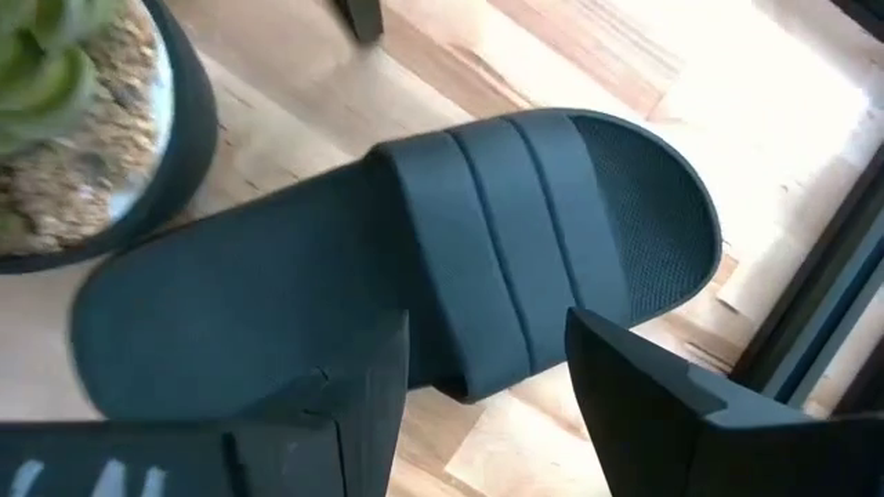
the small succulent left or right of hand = left
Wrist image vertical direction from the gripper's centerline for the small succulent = up
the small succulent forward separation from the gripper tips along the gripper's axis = 0.021 meters
